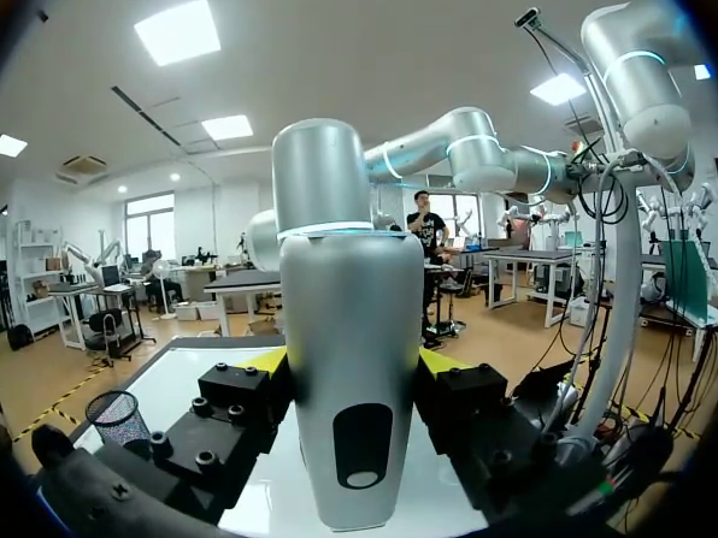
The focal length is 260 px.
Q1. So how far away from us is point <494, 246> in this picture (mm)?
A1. 4701 mm

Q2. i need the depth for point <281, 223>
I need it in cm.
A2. 22.7 cm

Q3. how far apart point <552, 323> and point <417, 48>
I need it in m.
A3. 3.027 m

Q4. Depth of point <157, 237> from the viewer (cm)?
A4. 441.7 cm

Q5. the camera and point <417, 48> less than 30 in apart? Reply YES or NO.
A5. NO

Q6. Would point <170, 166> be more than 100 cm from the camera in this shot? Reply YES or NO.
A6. YES

